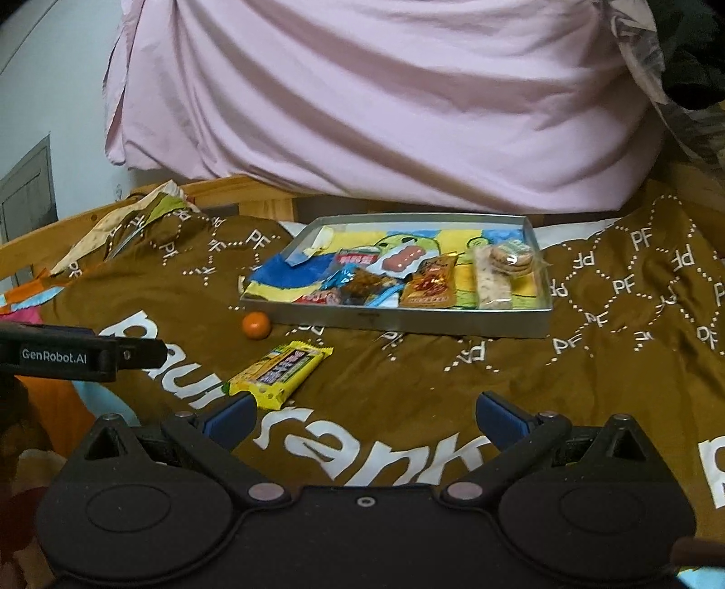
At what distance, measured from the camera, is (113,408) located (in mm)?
218

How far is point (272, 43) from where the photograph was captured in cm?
46.2

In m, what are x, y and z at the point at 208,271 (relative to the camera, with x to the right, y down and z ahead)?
(-0.226, -0.059, 0.444)

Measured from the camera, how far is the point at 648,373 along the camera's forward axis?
214 millimetres

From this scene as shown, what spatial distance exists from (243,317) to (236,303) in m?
0.030

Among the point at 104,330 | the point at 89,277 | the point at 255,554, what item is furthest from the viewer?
the point at 89,277

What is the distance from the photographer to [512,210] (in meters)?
0.477

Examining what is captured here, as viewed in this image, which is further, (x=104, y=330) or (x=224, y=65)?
(x=224, y=65)

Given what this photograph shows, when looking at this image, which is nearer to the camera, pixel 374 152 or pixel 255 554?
pixel 255 554

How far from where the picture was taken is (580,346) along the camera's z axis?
27.0 cm

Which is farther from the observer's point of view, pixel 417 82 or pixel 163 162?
pixel 163 162

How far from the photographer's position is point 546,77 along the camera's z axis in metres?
0.399

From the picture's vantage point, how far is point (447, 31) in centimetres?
42.6

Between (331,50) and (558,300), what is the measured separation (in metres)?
0.543

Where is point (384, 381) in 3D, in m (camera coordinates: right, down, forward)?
(0.016, 0.062, 0.300)

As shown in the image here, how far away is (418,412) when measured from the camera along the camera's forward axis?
259 mm

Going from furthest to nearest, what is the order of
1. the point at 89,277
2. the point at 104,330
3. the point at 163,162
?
the point at 163,162, the point at 89,277, the point at 104,330

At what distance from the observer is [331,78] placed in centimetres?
48.7

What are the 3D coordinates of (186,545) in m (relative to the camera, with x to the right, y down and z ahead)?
(-0.028, 0.036, 0.037)

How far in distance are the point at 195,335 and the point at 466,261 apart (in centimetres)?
35.4

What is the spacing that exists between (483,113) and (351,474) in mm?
555

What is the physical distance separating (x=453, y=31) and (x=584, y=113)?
272 millimetres
